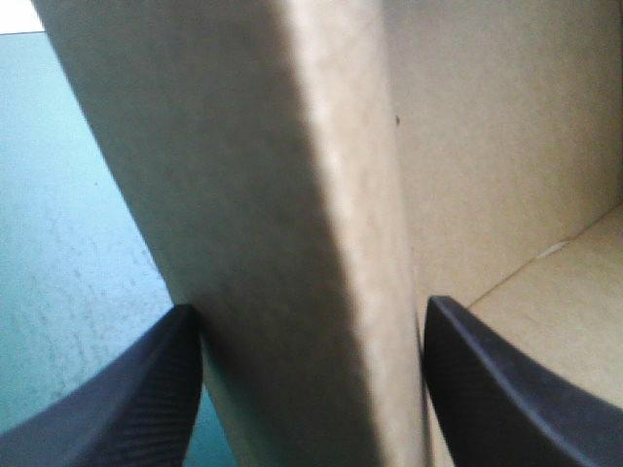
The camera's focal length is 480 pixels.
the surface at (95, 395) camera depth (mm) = 78
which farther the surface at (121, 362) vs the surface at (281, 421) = surface at (281, 421)
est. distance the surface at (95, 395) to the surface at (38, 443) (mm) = 14
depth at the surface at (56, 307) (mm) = 331
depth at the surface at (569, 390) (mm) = 76
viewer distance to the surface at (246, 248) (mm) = 87
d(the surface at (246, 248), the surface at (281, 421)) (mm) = 50
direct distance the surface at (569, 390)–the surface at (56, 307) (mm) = 334
